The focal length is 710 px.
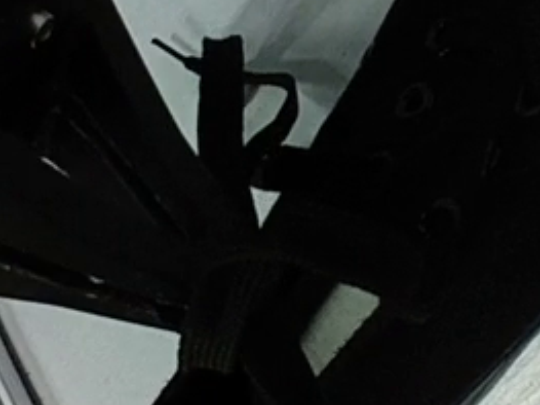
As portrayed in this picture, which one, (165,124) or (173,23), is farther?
(173,23)

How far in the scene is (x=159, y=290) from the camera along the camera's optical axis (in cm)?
11.4

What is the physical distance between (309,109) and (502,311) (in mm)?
101

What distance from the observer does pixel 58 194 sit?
0.356 feet

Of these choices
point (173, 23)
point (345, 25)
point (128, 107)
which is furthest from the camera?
point (173, 23)

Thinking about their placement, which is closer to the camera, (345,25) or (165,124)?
(165,124)

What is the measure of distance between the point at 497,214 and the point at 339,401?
0.195 ft

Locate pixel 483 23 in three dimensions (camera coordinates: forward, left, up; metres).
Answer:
(0.138, -0.044, 0.037)

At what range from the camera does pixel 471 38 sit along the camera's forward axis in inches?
5.49

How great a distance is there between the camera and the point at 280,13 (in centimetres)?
23.5

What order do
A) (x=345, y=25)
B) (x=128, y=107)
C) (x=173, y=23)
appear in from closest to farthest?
(x=128, y=107) → (x=345, y=25) → (x=173, y=23)

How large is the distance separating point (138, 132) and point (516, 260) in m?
0.084

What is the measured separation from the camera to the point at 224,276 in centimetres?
11.9

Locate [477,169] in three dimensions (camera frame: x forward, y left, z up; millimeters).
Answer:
(136, -41, 6)

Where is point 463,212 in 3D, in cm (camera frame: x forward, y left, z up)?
(13.7, -3.8, -0.2)

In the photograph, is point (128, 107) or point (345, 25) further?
point (345, 25)

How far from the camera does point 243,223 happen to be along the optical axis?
0.421 ft

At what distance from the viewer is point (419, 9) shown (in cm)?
15.4

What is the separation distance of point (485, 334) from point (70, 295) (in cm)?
9.2

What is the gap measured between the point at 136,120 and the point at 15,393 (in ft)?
0.815

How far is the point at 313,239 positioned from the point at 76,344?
202 mm

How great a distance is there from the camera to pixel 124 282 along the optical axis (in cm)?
11.3

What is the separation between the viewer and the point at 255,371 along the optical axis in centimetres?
11.6
